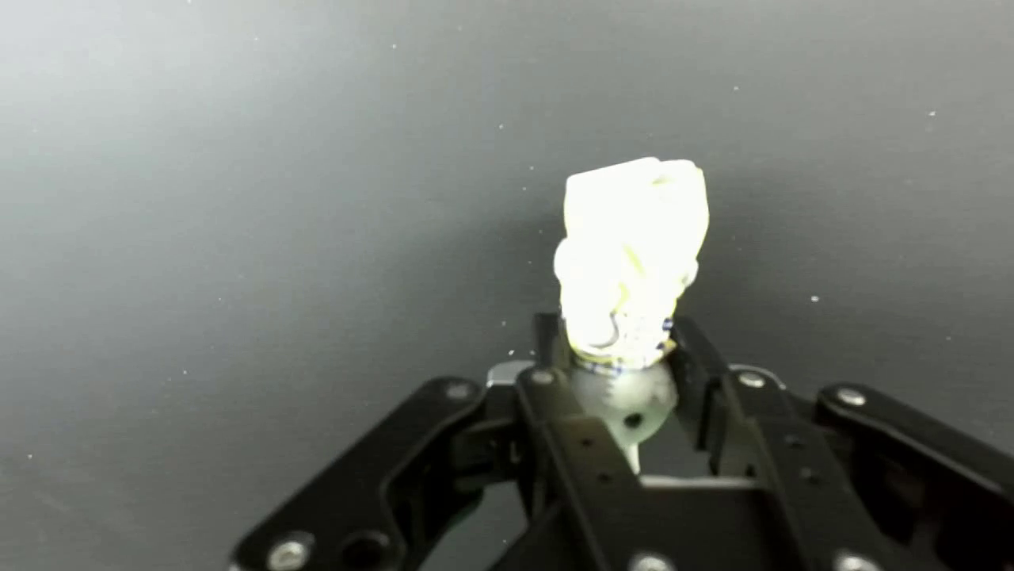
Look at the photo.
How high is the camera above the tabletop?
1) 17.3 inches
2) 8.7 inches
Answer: 2) 8.7 inches
